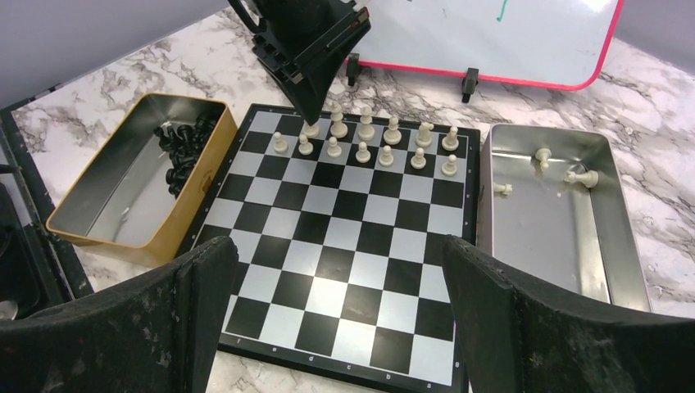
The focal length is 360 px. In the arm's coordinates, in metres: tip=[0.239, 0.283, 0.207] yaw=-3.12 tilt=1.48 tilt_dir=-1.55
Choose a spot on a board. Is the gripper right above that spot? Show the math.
Board: pixel (336, 223)
Going straight down, the gripper lands at: (354, 342)
Error right in the picture ~ -0.017 m
Error up in the picture ~ 0.111 m
Picture right, in the arm's axes = (cos(yaw), sin(yaw)) = (cos(-3.12), sin(-3.12)) = (-1.000, -0.022)
Picture up, in the arm's axes = (-sin(yaw), cos(yaw)) = (0.022, -1.000)
Move = error right * picture right + error up * picture up = -0.017 * (-1.000, -0.022) + 0.111 * (0.022, -1.000) = (0.019, -0.111) m
Goal = tip + move = (0.239, 0.283) + (0.019, -0.111) = (0.258, 0.172) m
Length of the move = sqrt(0.019**2 + (-0.111)**2) = 0.113 m
Lined up (within 0.02 m)? 0.113 >= 0.02, so no
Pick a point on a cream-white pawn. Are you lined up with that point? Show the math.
Cream-white pawn: pixel (279, 145)
Going straight down, the gripper lands at: (354, 342)
Error right in the picture ~ -0.083 m
Error up in the picture ~ 0.212 m
Picture right, in the arm's axes = (cos(yaw), sin(yaw)) = (cos(-3.12), sin(-3.12)) = (-1.000, -0.022)
Picture up, in the arm's axes = (-sin(yaw), cos(yaw)) = (0.022, -1.000)
Move = error right * picture right + error up * picture up = -0.083 * (-1.000, -0.022) + 0.212 * (0.022, -1.000) = (0.088, -0.210) m
Goal = tip + move = (0.239, 0.283) + (0.088, -0.210) = (0.327, 0.073) m
Length of the move = sqrt(0.088**2 + (-0.210)**2) = 0.228 m
Lined up (within 0.02 m)? 0.228 >= 0.02, so no
